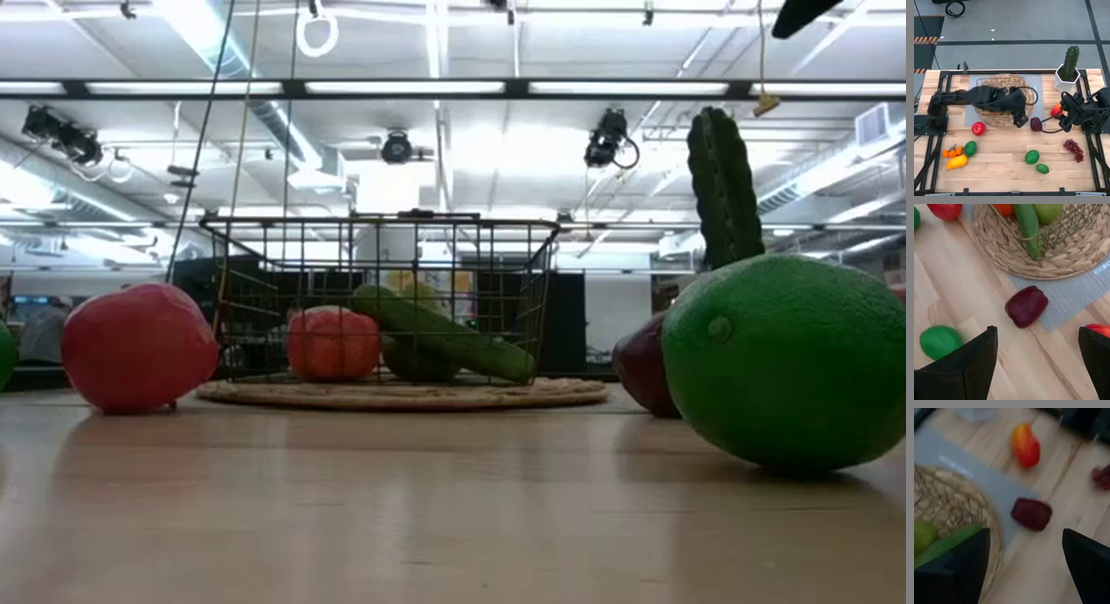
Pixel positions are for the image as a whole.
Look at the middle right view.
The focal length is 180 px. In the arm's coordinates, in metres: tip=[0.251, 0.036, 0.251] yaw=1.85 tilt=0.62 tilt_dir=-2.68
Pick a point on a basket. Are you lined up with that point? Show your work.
Basket: pixel (1069, 255)
Where the gripper would land, going straight down: (1045, 344)
Offset right in the image ≈ 0.059 m
Offset up in the image ≈ 0.191 m
Image right, in the arm's axes = (cos(yaw), sin(yaw)) = (cos(1.85), sin(1.85)) = (-0.276, 0.961)
Image up, in the arm's axes = (-sin(yaw), cos(yaw)) = (-0.961, -0.276)
Move = offset right × image right + offset up × image up = 0.059 × (-0.276, 0.961) + 0.191 × (-0.961, -0.276) = (-0.200, 0.004) m
Target = tip + move = (0.251, 0.036) + (-0.200, 0.004) = (0.051, 0.040) m
Length of the move = √((-0.200)² + 0.004²) = 0.200 m
Lined up (within 0.02 m)? 0.200 ≥ 0.02, so no
